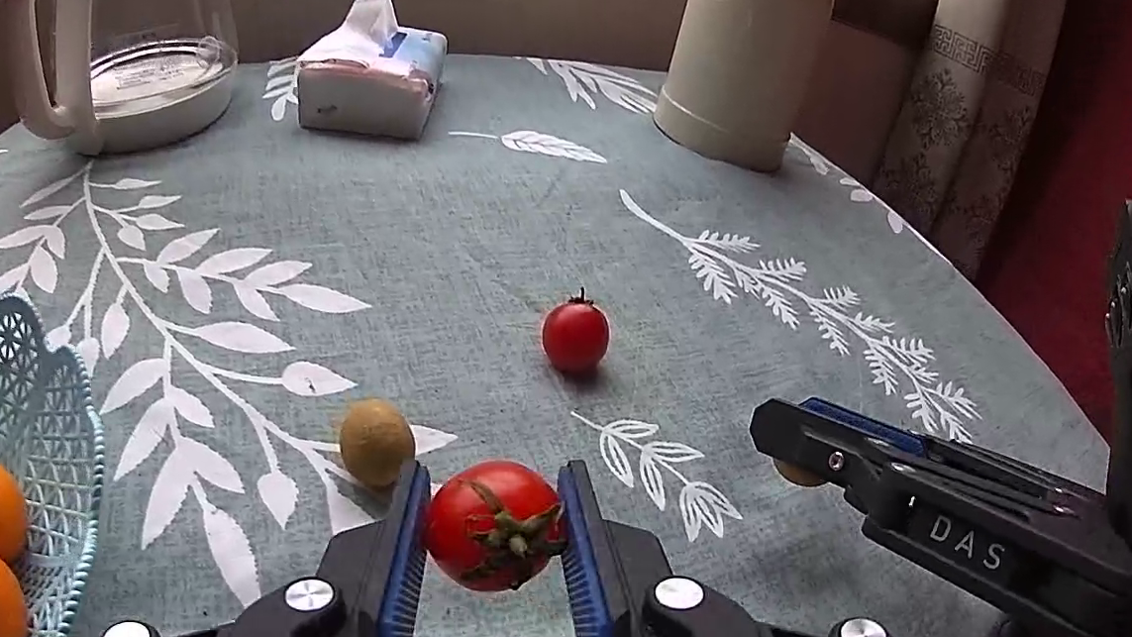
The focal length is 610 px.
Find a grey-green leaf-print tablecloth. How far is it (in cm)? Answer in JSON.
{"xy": [457, 235], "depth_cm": 32.4}
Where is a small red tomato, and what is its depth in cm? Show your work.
Location: (575, 334)
Opposite edges: (549, 364), (603, 311)
Apparent span = sqrt((603 - 549)**2 + (364 - 311)**2) = 76 px
Actual span ~ 3.2 cm
Distance from the camera = focal length * actual span / apparent span = 610 * 3.2 / 76 = 25.7 cm
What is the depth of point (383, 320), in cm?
27.0
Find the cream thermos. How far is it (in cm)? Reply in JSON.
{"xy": [754, 37], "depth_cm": 41.0}
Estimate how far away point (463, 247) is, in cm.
31.7
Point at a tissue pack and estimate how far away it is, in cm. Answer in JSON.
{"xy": [375, 78], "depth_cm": 38.8}
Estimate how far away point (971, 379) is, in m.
0.295
